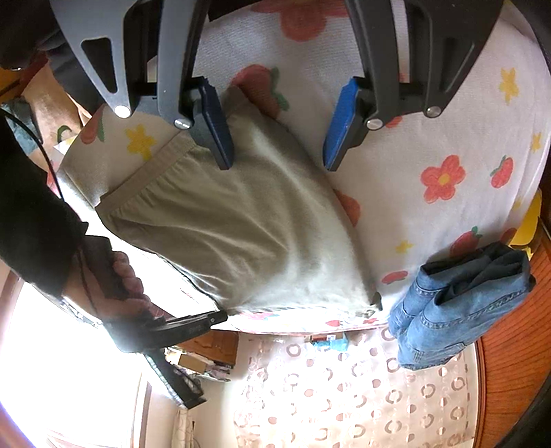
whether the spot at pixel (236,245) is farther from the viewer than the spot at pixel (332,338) No
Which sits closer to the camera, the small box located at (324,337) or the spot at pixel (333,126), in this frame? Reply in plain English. The spot at pixel (333,126) is nearer the lens.
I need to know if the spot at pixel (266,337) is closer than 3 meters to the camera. Yes
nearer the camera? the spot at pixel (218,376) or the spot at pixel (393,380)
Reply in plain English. The nearer one is the spot at pixel (393,380).
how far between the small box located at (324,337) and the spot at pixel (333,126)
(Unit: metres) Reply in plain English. About 1.93 meters, straight-line.
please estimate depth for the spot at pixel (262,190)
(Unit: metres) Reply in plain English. It's 0.14 meters away.
